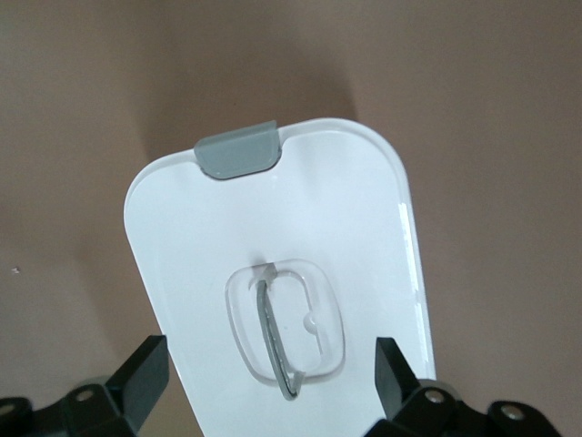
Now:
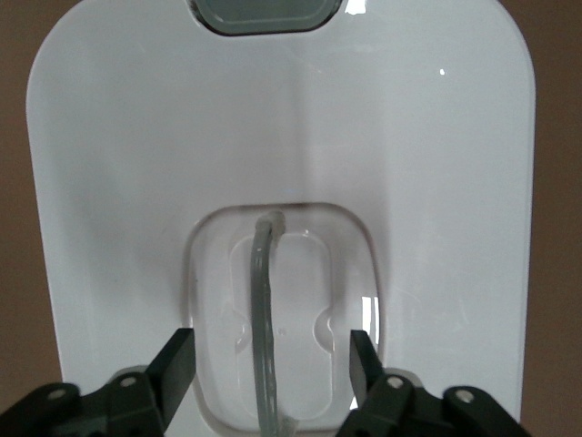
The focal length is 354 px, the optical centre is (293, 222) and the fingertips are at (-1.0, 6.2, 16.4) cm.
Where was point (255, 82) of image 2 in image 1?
[244, 201]
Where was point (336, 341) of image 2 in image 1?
[317, 328]
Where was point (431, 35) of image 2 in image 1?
[336, 164]
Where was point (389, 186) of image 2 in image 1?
[329, 245]
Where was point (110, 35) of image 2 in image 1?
[161, 190]
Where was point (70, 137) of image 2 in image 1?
[151, 246]
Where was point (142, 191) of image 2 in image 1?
[195, 267]
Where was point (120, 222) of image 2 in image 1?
[186, 284]
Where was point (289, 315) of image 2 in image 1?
[288, 319]
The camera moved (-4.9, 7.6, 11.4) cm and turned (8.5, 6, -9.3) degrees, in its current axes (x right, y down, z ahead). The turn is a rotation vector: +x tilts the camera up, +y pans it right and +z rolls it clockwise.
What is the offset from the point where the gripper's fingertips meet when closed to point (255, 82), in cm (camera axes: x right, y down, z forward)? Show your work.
Same point in image 1: (244, 201)
Lens distortion: small
Without the rotation = (244, 201) rotated by (-8.5, -6, 9.3) degrees = (205, 243)
Disparity in y = 243 - 82 = 161 px
Pixels from centre = 243 - 222 = 21 px
Depth = (focal length * move down - pixels from centre * move ahead) / disparity = (354 * 7.6 - 21 * 11.4) / 161 = (2690.4 - 239.4) / 161 = 2451 / 161 = 15.2 cm
Right of the camera = (x - centre x) * depth / focal length = (255 - 293) * 15.2 / 354 = -1.6 cm
Down from the camera = (y - centre y) * depth / focal length = (82 - 222) * 15.2 / 354 = -6.0 cm
Offset = (right, down, depth) - fingertips = (-1.6, -6.0, 15.2) - (-1.0, 6.2, 16.4) = (-0.6, -12.2, -1.2) cm
Would closing now pinch that exact spot? no
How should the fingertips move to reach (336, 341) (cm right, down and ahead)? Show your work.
Same point in image 1: (317, 328)
Lens distortion: small
Without the rotation = (317, 328) rotated by (-8.5, -6, 9.3) degrees = (257, 388)
Disparity in x = 257 - 336 = -79 px
Pixels from centre = 257 - 293 = -36 px
Depth = (focal length * move right - pixels from centre * move ahead) / disparity = (354 * (-4.9) - (-36) * 11.4) / (-79) = (-1734.6 - (-410.4)) / (-79) = -1324.2 / (-79) = 16.8 cm
Right of the camera = (x - centre x) * depth / focal length = (336 - 293) * 16.8 / 354 = 2.0 cm
Down from the camera = (y - centre y) * depth / focal length = (341 - 222) * 16.8 / 354 = 5.6 cm
Offset = (right, down, depth) - fingertips = (2.0, 5.6, 16.8) - (-1.0, 6.2, 16.4) = (3.0, -0.6, 0.4) cm
Would closing now pinch that exact spot? maybe
